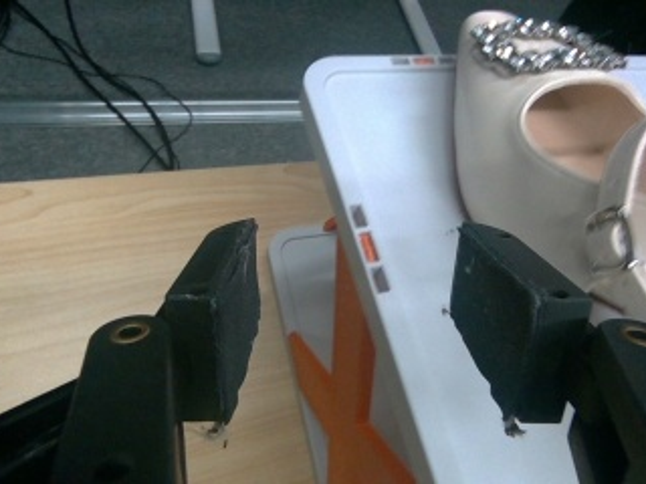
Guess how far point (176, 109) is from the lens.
118.1 centimetres.
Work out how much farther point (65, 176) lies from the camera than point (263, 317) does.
71.1 centimetres.
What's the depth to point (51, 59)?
118.9 centimetres.
